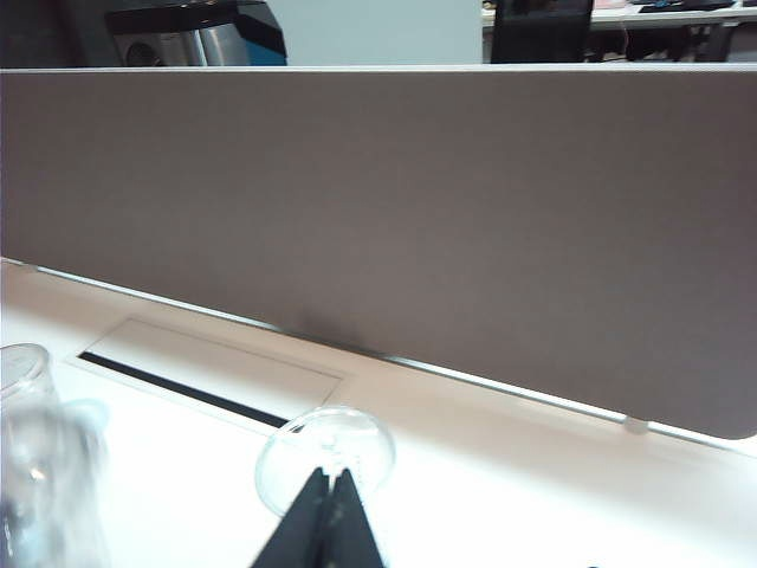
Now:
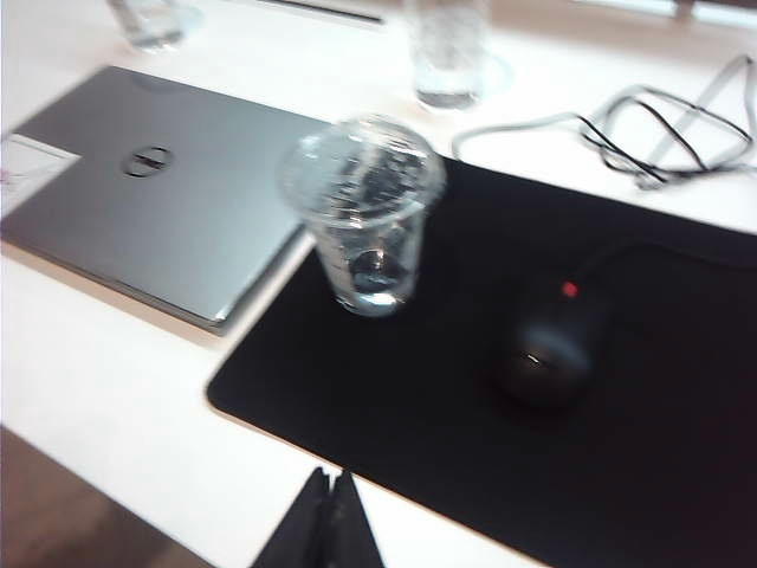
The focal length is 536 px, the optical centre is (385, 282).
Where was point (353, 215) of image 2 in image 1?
out of view
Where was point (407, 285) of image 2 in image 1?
out of view
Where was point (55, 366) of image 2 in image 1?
out of view
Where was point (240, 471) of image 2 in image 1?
out of view
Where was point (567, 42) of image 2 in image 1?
[498, 467]
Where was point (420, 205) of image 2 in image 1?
out of view
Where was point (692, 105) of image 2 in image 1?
out of view
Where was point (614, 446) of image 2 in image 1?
out of view
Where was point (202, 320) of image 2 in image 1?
out of view
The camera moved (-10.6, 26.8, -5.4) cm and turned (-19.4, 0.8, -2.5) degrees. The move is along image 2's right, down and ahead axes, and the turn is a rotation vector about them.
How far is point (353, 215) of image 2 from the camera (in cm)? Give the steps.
Same point in image 1: out of view, so can't triangulate
Depth ≈ 29.2 cm
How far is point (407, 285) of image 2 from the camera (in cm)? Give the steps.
Same point in image 1: out of view, so can't triangulate
Depth ≈ 36.9 cm
